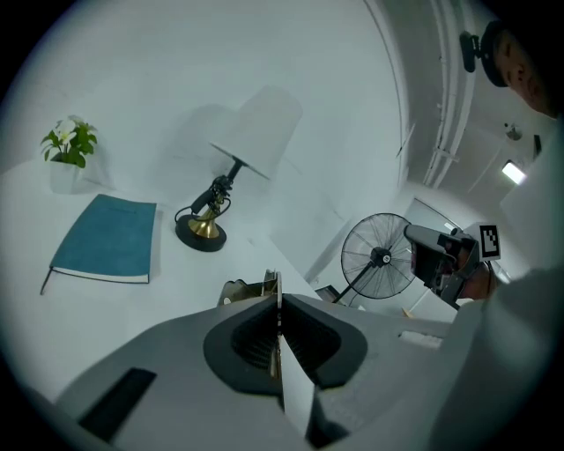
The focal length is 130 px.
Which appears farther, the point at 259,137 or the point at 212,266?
the point at 212,266

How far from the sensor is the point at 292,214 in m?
0.64

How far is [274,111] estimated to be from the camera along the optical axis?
0.681 ft

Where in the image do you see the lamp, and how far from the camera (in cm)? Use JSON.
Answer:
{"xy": [233, 167], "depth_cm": 27.2}

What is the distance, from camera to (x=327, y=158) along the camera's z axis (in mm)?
578

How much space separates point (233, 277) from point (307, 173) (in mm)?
495

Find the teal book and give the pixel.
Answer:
(106,237)

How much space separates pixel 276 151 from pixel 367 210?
1387mm

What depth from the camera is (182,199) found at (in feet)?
1.09

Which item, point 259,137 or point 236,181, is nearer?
point 259,137

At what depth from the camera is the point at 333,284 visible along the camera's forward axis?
1753mm

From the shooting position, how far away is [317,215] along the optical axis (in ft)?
2.55

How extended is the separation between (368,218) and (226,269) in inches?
47.56

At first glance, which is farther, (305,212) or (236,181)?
(305,212)

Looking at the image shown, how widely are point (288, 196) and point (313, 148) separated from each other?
232mm

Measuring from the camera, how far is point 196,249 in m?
0.28

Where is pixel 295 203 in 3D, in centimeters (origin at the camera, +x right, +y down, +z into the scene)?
(6.2, -10.2, 61.8)

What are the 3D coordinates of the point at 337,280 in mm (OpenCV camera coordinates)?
(783, 779, 1722)

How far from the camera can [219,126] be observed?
0.29 m
